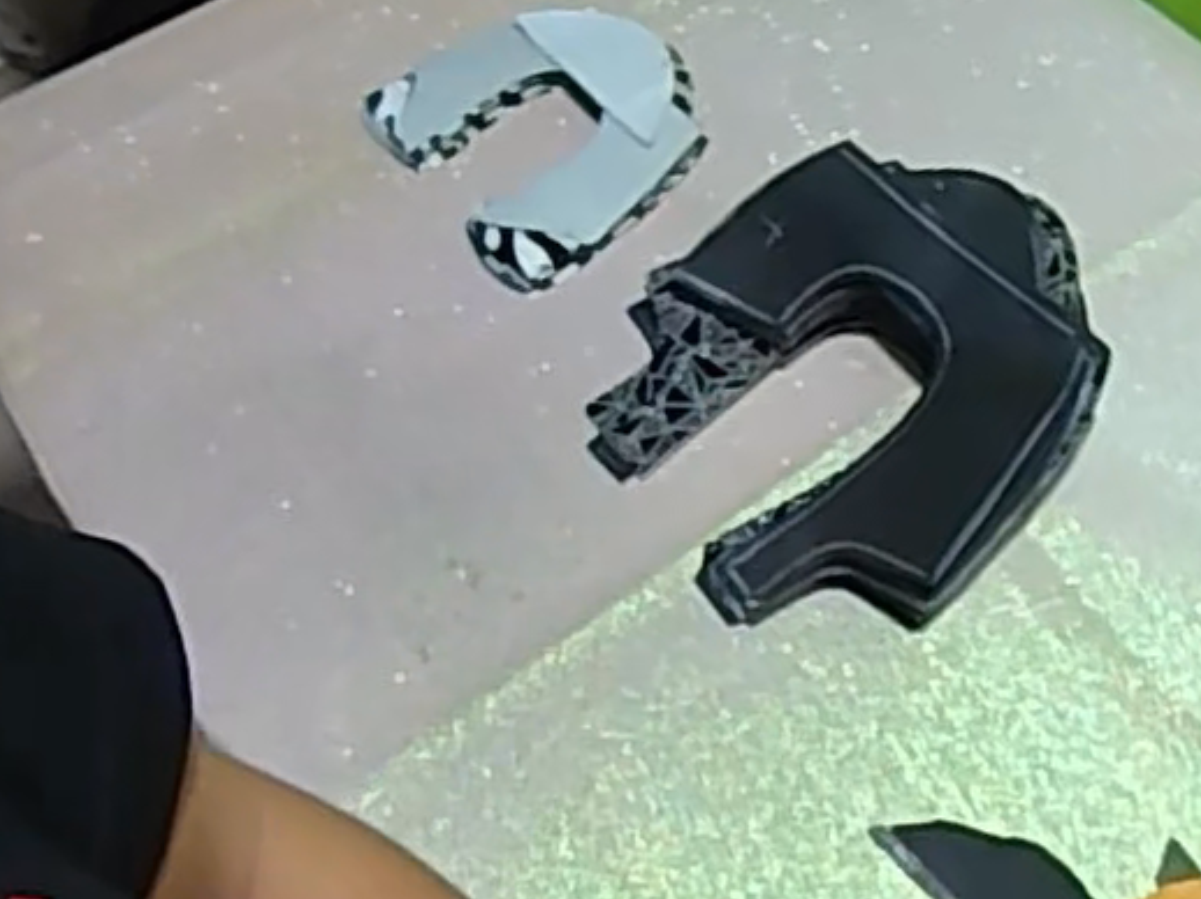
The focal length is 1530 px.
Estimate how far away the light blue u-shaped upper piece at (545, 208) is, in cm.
79.5
